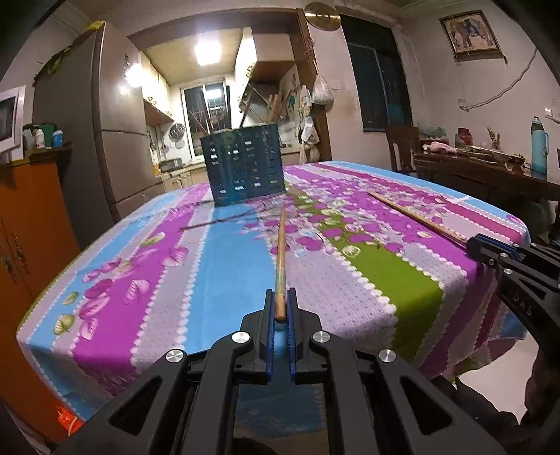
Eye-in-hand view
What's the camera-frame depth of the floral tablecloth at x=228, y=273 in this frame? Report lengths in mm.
The depth is 185 mm.
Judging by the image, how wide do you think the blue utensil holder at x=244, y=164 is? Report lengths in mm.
About 144 mm.
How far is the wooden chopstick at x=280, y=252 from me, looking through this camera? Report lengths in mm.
Estimated at 192 mm.
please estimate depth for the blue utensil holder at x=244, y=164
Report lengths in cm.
The camera is 37.5 cm from the blue utensil holder at x=244, y=164.
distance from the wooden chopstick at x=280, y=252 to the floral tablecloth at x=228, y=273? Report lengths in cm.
5.0 cm or so.
